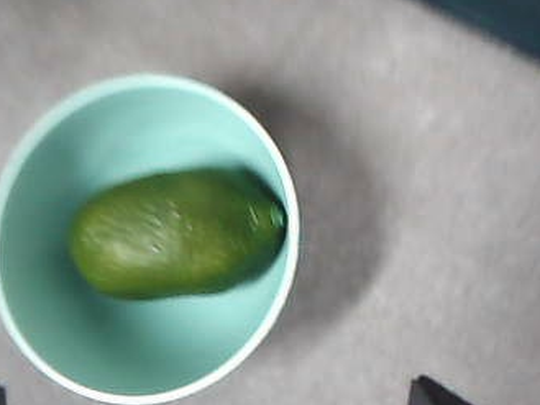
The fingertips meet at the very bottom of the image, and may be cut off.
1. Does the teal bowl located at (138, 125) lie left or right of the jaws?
Left, no doubt.
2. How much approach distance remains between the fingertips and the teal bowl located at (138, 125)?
19.2 centimeters in the pointing direction.
